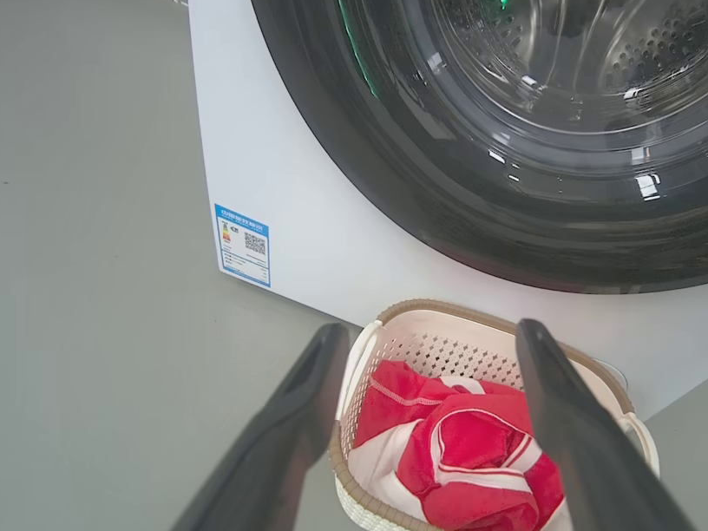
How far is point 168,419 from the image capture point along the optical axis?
0.454m

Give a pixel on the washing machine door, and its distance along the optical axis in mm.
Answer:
(596, 135), 291 mm

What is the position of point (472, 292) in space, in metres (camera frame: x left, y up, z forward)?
(-0.123, -0.029, 0.422)

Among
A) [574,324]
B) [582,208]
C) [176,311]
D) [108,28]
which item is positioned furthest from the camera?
[108,28]

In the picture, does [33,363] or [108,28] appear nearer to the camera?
[33,363]

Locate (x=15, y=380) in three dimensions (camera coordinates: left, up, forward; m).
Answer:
(0.330, -0.113, 0.465)

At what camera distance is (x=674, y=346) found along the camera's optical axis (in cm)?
35.9

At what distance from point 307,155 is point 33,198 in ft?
1.471

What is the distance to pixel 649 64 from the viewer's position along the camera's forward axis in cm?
25.7

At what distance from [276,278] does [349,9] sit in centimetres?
32.5

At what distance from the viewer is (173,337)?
0.519m

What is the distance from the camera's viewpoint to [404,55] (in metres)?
0.301

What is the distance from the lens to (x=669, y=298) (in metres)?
0.329

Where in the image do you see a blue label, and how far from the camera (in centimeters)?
[242,245], 51.4 centimeters

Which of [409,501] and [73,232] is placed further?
[73,232]

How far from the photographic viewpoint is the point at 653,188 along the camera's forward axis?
26.7 centimetres

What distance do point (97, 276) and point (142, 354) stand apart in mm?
132

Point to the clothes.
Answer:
[466, 461]

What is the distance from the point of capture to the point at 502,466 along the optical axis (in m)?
0.360

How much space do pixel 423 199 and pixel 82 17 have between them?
0.866m
